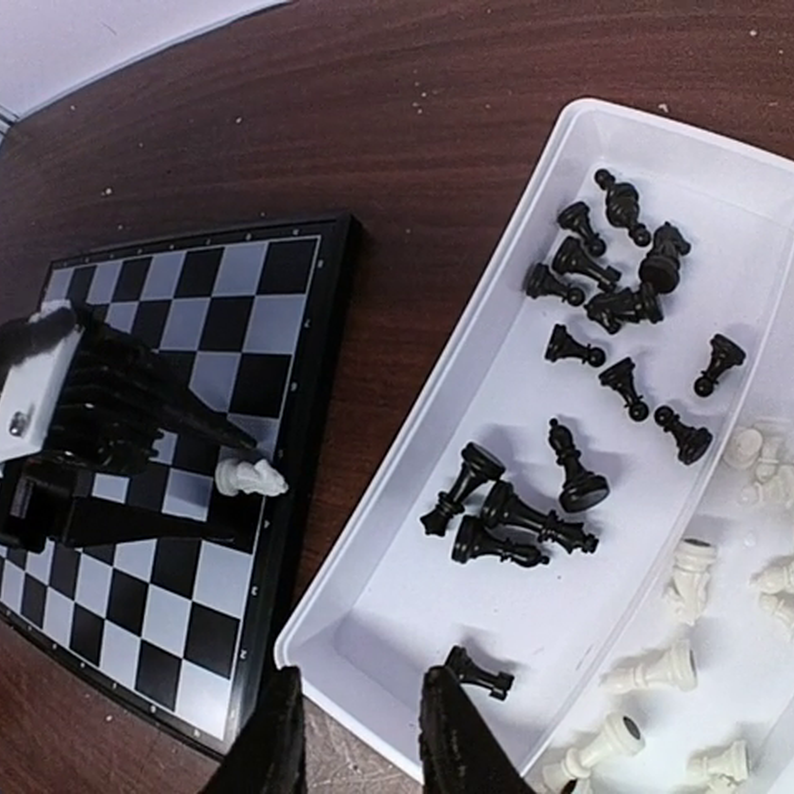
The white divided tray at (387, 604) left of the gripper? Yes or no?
No
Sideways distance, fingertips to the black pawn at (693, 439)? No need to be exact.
122 millimeters right
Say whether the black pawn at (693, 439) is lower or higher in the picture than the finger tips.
Higher
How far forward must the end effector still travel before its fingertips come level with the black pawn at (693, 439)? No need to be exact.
95 millimeters
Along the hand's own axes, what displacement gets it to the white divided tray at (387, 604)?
12 millimeters right, 87 millimeters down, 110 millimeters forward
